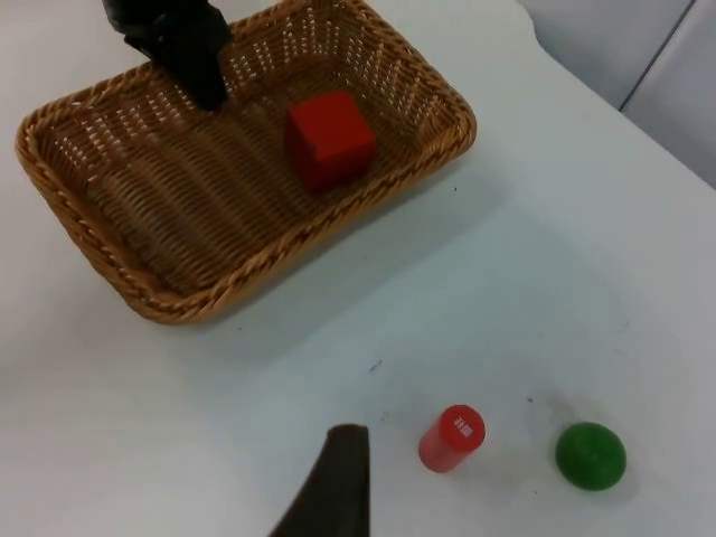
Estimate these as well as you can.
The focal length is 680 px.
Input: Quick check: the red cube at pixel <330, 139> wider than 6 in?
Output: No
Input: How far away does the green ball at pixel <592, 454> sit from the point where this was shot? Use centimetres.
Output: 43.0 cm
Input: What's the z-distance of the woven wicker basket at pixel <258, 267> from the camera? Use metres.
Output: 0.437 m
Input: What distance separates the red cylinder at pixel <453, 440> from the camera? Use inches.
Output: 15.7 in
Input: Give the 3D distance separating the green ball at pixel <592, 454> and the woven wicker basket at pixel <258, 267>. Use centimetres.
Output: 24.1 cm
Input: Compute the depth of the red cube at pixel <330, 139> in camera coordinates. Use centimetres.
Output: 48.1 cm
